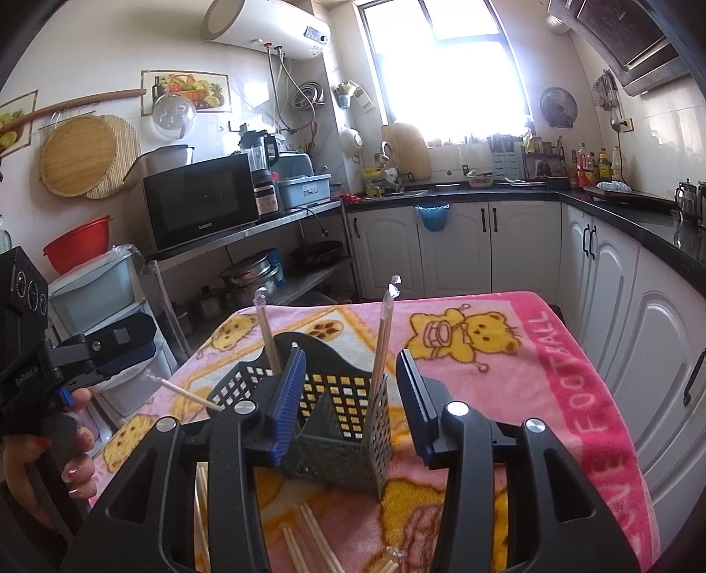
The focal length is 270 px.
Estimate the distance from the camera to the point at [476, 348]. Report lengths in centimetres. Reply in plain English.
The distance from the camera to the point at [476, 348] comes out to 41.1 cm.
Tell me how far into the scene the point at [206, 124] sits, measured from the camera. Report lengths in centimetres. Reply in plain English.
The scene depth at the point at [206, 124] is 110.1 cm.
Can you tell how far the point at [313, 61] is from the camera? Report lengths in centimetres. Reply in plain English.
The z-distance from the camera to the point at [313, 61] is 146.4 cm.
Compute the depth of the point at [363, 323] in camera coordinates. Report lengths in centimetres. Reply in plain English.
The range from the camera to the point at [363, 323] is 57.1 cm.
Let me check the distance from the point at [313, 61] to the point at [486, 334]. Report lengths in centimetres. Reply in plain English.
The straight-line distance between the point at [313, 61] and the point at [486, 334] is 212.2 cm.
Range to the point at [312, 102]? Report lengths in centimetres. Reply in plain English.
The z-distance from the camera to the point at [312, 102] is 150.8 cm.
What distance is the point at [486, 334] from the camera at? Report lengths in centimetres. Reply in plain English.
From the viewpoint of this photo, the point at [486, 334] is 43.9 cm away.
Camera-to-point at [388, 452] range? Report lengths in centimetres. Reply in plain English.
The distance from the camera to the point at [388, 452] comes out to 24.8 cm.
